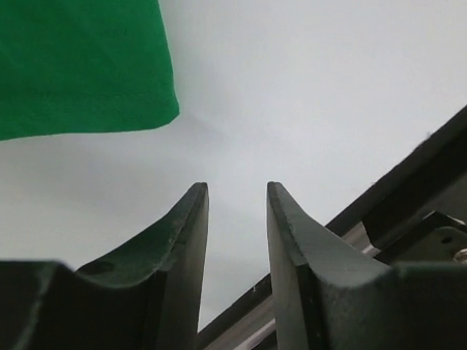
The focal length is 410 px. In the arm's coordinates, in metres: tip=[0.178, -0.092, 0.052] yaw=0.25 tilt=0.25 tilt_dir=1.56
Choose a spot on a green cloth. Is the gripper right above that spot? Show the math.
Green cloth: pixel (35, 36)
Going straight down, the gripper lands at: (227, 119)
Error right in the picture ≈ -0.070 m
Error up in the picture ≈ 0.045 m
Picture right, in the arm's axes = (cos(yaw), sin(yaw)) = (cos(0.25), sin(0.25)) = (0.969, 0.247)
Picture up, in the arm's axes = (-sin(yaw), cos(yaw)) = (-0.247, 0.969)
Move = error right × picture right + error up × picture up = -0.070 × (0.969, 0.247) + 0.045 × (-0.247, 0.969) = (-0.079, 0.026) m
New position = tip + move = (0.178, -0.092) + (-0.079, 0.026) = (0.099, -0.066) m
Length of the move = √((-0.079)² + 0.026²) = 0.083 m
Lined up (within 0.02 m)? 0.083 ≥ 0.02, so no
